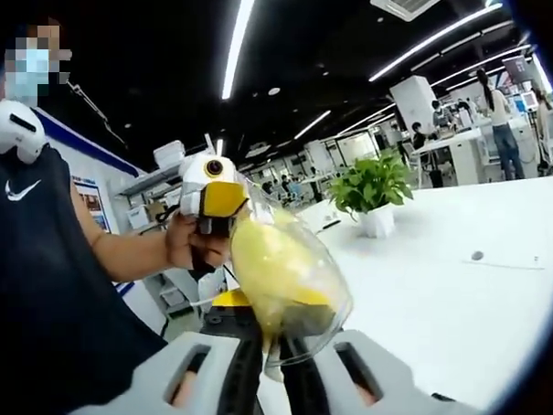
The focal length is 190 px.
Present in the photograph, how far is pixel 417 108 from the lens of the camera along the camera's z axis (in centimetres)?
366.2

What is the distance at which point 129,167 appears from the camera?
2655mm

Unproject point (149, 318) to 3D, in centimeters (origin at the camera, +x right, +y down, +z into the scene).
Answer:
(-148.2, 133.2, 162.1)

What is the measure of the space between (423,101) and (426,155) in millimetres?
2059

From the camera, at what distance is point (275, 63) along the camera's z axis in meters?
2.383

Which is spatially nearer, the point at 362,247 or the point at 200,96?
the point at 362,247

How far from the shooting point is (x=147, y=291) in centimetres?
190.2

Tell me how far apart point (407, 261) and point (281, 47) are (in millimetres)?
2873

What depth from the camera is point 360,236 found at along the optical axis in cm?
80.0

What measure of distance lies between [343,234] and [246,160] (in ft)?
17.912

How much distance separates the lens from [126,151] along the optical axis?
2.611 m

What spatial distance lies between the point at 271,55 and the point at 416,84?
13.634ft

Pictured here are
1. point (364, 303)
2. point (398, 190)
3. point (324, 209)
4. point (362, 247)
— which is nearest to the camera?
point (364, 303)

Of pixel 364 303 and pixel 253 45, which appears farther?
pixel 253 45

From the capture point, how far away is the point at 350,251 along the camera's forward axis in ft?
2.333

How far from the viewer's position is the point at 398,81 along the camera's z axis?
3.742 metres

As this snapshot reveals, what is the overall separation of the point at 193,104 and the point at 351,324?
341.3 cm

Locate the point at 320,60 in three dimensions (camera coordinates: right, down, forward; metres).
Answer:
(0.779, -2.522, 2.552)

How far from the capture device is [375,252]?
617mm

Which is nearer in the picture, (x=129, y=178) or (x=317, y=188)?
(x=129, y=178)

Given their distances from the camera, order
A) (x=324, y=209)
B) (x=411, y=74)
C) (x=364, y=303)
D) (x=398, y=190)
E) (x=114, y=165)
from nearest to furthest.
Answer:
(x=364, y=303) < (x=398, y=190) < (x=324, y=209) < (x=114, y=165) < (x=411, y=74)

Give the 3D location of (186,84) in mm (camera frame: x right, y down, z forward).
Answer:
(-1257, -1728, 2091)

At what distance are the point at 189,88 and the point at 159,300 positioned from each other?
3033 mm
